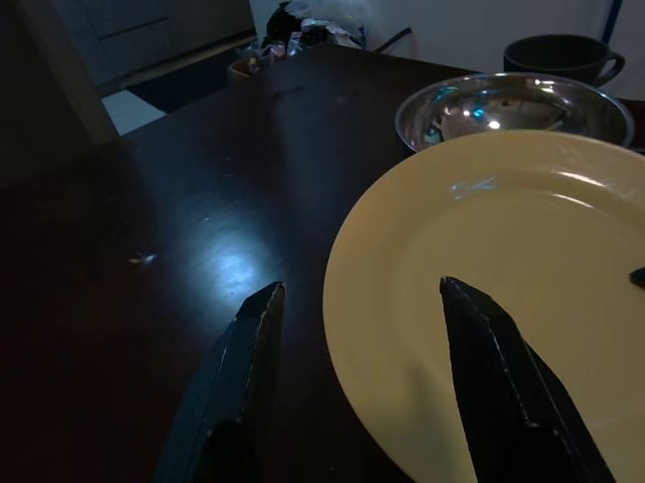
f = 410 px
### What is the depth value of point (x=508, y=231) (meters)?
0.226 m.

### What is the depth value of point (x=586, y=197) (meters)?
0.225 m.

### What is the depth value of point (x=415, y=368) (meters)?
0.179 m.

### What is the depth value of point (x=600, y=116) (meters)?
0.300 m.

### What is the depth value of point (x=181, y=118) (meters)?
0.568 m.

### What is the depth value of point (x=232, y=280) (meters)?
0.307 m.

